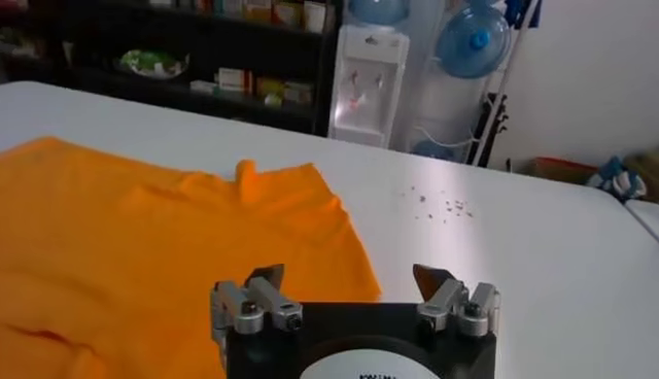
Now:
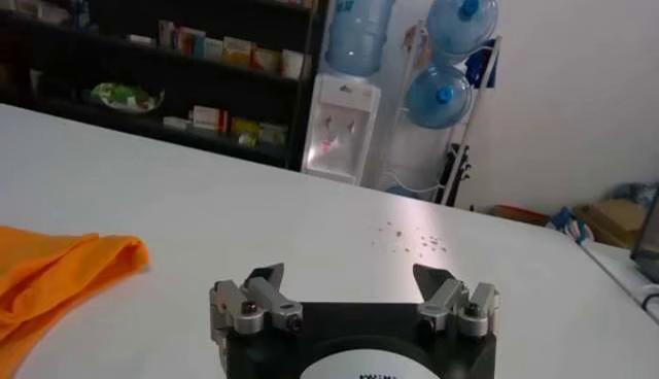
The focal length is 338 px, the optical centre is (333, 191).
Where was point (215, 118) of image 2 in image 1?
[240, 80]
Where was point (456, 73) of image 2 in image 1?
[494, 14]
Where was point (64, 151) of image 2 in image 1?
[94, 128]
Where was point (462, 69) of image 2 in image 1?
[501, 8]
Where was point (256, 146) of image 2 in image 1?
[283, 106]
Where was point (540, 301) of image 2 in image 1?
[571, 268]
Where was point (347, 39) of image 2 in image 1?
out of view
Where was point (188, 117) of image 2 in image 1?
[214, 80]
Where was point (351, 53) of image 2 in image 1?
[377, 0]
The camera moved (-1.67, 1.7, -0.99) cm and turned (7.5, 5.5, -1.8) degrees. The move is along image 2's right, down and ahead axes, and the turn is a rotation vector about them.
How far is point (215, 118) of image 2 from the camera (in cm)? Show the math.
Match in image 1: (240, 80)
Lens distortion: small
With the camera's turn undone = (240, 80) rotated by (-7.5, -5.5, 1.8) degrees = (211, 121)
Disparity in x = 211 - 215 = -4 px, too small to triangulate
Depth ≈ 186.9 cm
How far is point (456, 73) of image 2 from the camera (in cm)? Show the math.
Match in image 1: (494, 14)
Lens distortion: small
With the camera's turn undone = (494, 14) rotated by (-7.5, -5.5, 1.8) degrees = (453, 77)
Disparity in y = 77 - 73 = 4 px, too small to triangulate
Depth ≈ 145.6 cm
